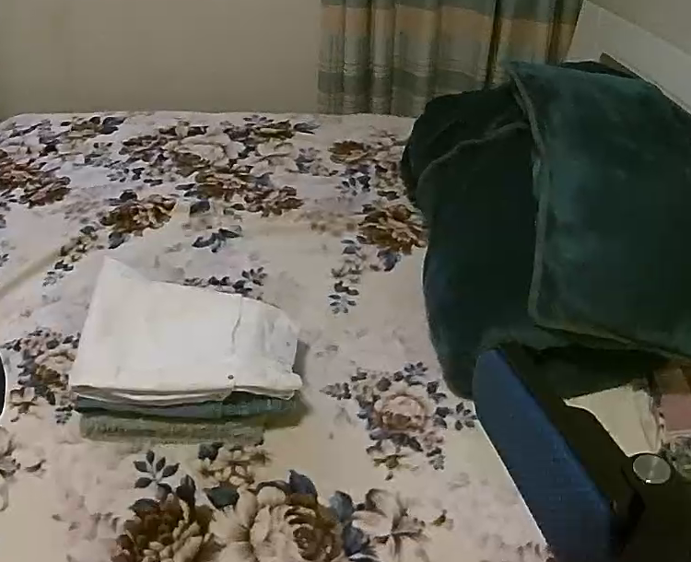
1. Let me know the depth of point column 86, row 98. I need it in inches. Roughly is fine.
70 in
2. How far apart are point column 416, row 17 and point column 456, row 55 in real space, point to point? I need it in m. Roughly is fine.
0.19 m
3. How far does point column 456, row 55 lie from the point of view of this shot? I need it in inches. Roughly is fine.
68 in
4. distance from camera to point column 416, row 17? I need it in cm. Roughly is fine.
164 cm
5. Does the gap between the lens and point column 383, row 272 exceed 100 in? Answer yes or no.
No
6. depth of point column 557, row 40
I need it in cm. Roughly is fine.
169 cm
